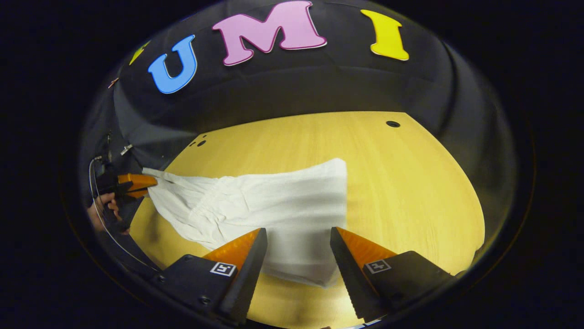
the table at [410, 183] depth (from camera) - 24.0 centimetres
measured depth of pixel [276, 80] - 44.3 centimetres
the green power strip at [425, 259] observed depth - Not found
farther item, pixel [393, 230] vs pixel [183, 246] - Pixel [183, 246]
